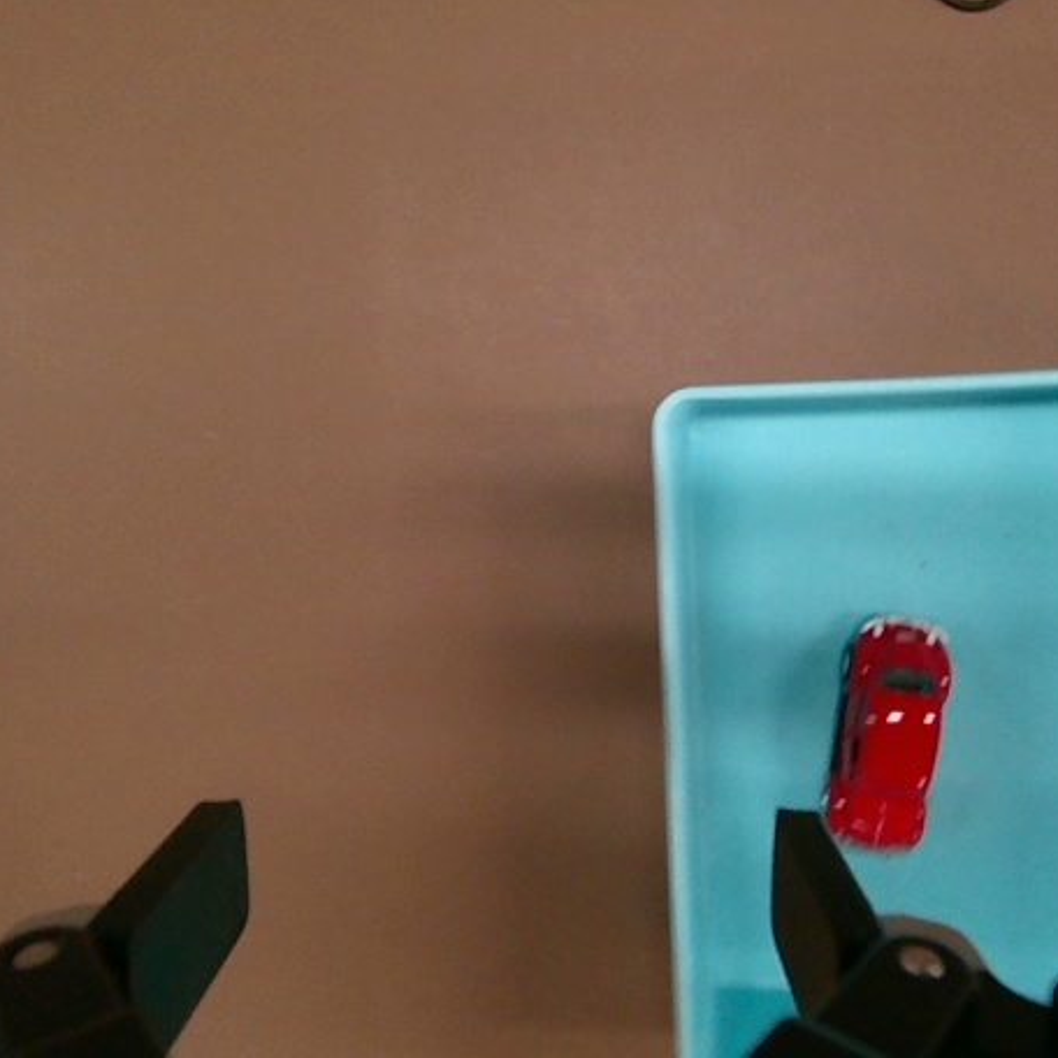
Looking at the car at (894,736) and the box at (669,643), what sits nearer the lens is the box.
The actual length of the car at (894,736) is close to 107 millimetres.
